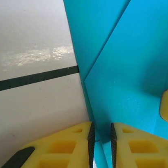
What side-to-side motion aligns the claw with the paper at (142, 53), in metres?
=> Best guess: 0.029 metres right.
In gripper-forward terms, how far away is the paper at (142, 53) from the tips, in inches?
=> Close to 1.7 inches.
